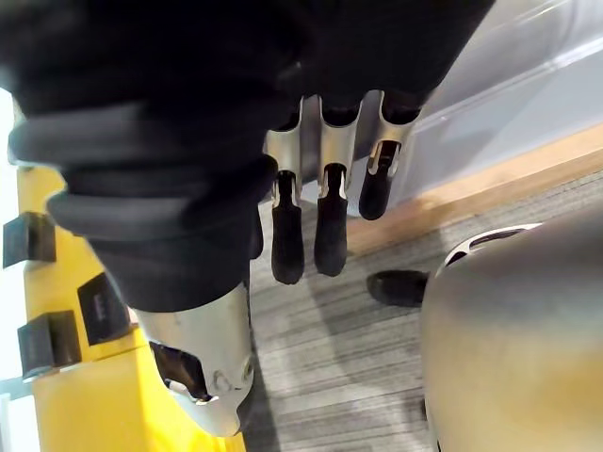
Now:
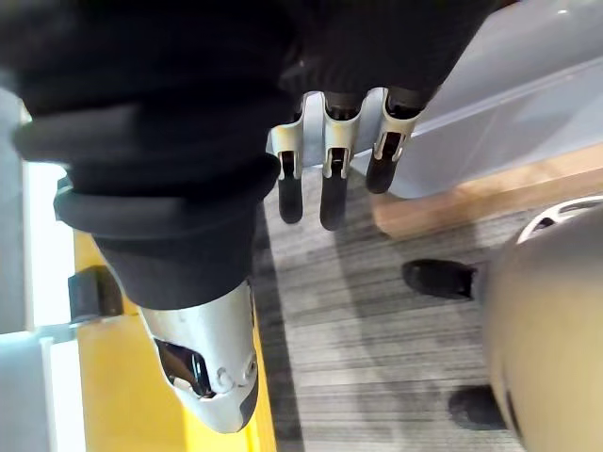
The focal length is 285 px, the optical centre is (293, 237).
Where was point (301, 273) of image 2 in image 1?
[269, 296]
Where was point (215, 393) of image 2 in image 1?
on the gripper
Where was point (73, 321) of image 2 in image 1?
[26, 375]
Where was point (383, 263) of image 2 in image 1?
[349, 278]
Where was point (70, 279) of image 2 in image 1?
[20, 330]
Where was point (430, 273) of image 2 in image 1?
[392, 284]
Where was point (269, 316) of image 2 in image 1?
hidden
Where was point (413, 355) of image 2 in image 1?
[385, 367]
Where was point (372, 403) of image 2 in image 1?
[351, 422]
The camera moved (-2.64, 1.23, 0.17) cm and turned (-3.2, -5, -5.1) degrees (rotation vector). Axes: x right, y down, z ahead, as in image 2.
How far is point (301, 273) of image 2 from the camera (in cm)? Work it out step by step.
Match in image 1: (269, 296)
Lens distortion: small
With the camera's turn undone = (269, 296) rotated by (3.2, 5, 5.1) degrees = (290, 278)
Disparity in x = 290 − 301 = -11 px
Pixels from centre = 290 − 293 = -3 px
Depth = (focal length × move right − pixels from centre × move ahead) ÷ disparity = (285 × (-2.64) − (-3) × 0.17) ÷ (-11) = (-752.4 − (-0.51)) ÷ (-11) = -751.89 ÷ (-11) = 68.4 cm
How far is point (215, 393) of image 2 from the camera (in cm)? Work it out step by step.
Match in image 1: it moves with the camera, so can't triangulate
Depth by eye ≈ 7.1 cm
